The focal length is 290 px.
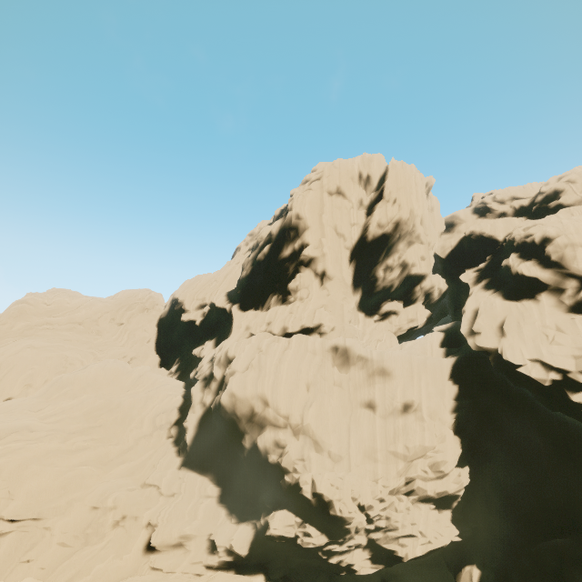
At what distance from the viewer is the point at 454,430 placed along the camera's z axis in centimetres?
2097

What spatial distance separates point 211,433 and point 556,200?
44.6 meters

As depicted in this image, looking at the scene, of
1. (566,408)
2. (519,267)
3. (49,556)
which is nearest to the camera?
(566,408)

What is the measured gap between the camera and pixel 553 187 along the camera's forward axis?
34844 mm

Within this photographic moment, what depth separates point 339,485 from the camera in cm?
1930

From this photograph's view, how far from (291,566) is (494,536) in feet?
45.6

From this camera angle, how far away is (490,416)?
69.3ft

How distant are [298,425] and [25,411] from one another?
82.7 ft

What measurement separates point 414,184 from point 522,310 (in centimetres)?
1654

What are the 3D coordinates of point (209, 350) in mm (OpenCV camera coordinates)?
(-9352, 6844, 33438)

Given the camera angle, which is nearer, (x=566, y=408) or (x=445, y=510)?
(x=566, y=408)

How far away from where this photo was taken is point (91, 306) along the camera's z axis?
151 feet

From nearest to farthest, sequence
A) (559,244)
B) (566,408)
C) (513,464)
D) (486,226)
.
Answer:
(566,408)
(513,464)
(559,244)
(486,226)

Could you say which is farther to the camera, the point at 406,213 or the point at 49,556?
the point at 406,213

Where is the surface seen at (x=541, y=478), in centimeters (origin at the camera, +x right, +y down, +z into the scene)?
(1484, 1112, 1723)

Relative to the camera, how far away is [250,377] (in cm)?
2255

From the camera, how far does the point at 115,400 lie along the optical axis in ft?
99.3

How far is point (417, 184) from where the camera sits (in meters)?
32.3

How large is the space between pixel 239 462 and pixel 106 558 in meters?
10.8

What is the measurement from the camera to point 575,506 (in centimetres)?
1570

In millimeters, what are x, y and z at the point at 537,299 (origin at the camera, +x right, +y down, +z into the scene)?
(20217, 707, 23828)

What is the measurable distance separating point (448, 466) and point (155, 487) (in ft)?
75.4
